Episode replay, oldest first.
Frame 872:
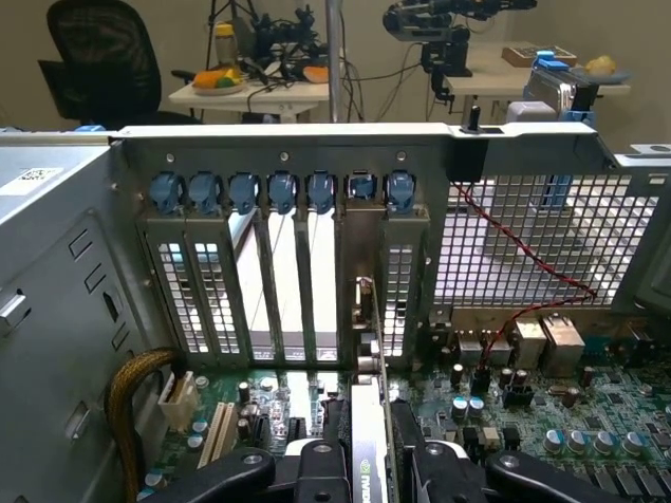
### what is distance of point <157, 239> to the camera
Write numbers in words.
twenty-two centimetres

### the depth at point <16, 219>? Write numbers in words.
fourteen centimetres

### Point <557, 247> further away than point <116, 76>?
no

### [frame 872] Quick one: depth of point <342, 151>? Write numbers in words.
twenty centimetres

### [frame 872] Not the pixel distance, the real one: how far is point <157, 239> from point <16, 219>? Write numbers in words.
eight centimetres

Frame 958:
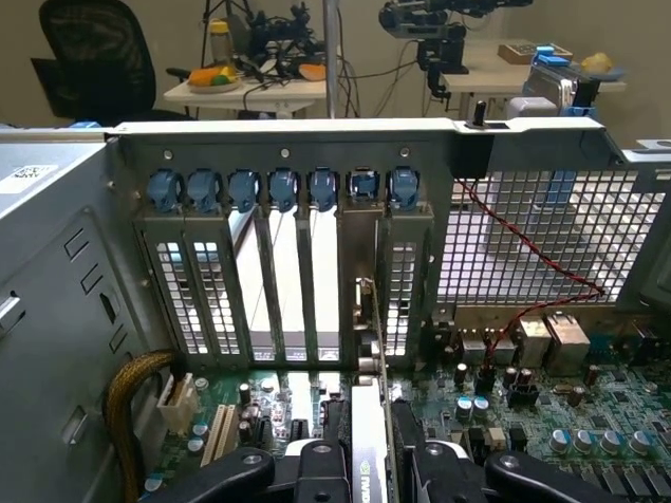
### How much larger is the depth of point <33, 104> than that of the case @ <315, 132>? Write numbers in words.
three hundred centimetres

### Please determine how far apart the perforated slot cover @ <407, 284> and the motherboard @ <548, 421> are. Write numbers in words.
eleven centimetres

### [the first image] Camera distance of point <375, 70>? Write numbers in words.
two hundred forty-nine centimetres

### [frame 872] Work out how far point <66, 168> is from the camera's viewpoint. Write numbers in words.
seventeen centimetres

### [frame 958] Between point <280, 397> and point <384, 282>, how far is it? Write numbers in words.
nine centimetres

